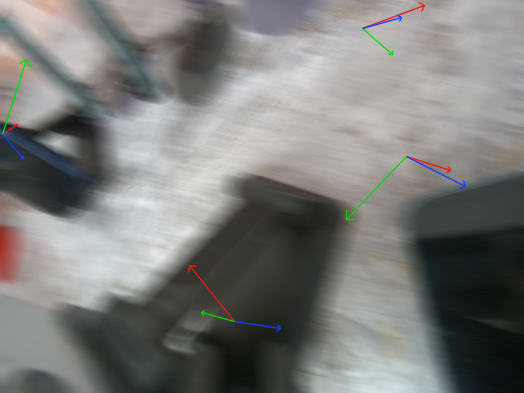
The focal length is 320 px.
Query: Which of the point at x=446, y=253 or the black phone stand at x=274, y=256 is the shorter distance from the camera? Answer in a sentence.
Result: The point at x=446, y=253 is closer to the camera.
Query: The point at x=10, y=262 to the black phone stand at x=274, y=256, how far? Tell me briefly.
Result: Around 0.523 meters, point to point.
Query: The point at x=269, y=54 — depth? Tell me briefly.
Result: Roughly 0.215 meters from the viewpoint.
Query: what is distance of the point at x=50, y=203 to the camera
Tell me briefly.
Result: 0.328 meters.
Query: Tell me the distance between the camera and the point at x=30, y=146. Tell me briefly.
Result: 0.281 meters, roughly.
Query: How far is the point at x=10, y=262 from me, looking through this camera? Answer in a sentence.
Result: It's 0.495 meters away.
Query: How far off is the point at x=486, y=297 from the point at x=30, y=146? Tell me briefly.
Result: approx 0.344 meters
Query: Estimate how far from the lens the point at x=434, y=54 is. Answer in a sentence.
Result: The depth is 0.152 meters.
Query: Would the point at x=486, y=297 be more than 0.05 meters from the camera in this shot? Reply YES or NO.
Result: YES
